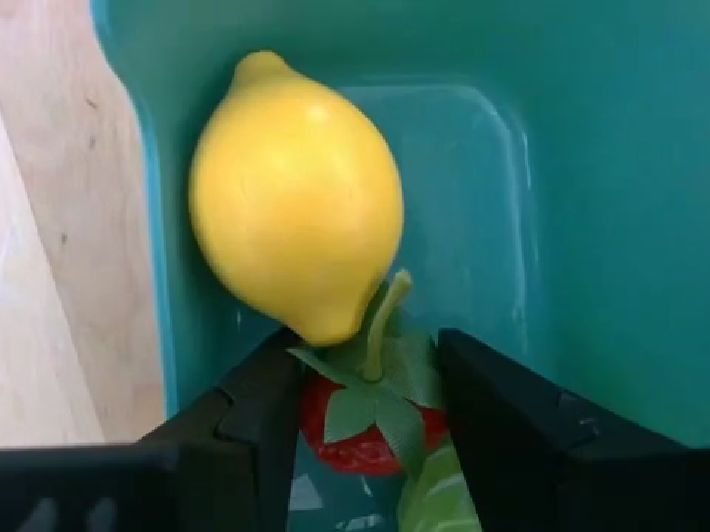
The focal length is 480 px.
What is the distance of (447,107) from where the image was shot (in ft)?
0.404

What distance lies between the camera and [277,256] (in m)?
0.080

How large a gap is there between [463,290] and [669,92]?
0.195 ft

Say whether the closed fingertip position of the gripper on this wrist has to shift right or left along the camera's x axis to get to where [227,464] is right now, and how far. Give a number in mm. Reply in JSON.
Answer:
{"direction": "left", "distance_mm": 19}

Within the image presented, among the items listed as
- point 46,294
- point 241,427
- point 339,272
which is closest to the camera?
point 241,427

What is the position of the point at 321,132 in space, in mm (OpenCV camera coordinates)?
(-6, -23, 81)

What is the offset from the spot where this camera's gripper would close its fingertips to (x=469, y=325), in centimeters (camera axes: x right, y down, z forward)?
(2.4, -0.5, 1.5)

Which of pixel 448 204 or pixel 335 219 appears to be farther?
pixel 448 204

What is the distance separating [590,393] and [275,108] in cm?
10.1

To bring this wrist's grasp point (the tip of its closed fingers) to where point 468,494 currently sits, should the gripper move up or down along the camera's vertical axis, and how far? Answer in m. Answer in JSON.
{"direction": "down", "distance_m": 0.026}

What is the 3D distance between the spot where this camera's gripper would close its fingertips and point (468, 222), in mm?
42

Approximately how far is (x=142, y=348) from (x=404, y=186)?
2.97 inches

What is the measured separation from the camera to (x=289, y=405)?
79 mm

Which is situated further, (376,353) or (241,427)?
(376,353)

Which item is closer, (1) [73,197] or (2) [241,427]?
(2) [241,427]

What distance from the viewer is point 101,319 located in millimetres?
112

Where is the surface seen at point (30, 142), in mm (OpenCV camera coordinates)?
(-77, -29, 110)

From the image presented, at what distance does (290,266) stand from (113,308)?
0.057m

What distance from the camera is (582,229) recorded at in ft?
0.389

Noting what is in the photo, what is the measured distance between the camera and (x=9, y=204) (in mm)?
109

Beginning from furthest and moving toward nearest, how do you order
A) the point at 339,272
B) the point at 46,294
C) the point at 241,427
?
1. the point at 46,294
2. the point at 339,272
3. the point at 241,427

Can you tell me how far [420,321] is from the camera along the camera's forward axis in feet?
0.399

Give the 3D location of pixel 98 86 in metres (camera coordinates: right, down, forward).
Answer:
(-0.062, -0.043, 0.113)

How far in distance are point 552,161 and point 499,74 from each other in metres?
0.025

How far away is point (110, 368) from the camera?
112 mm

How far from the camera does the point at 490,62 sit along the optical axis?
0.387 ft

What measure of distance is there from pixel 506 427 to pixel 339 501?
62 millimetres
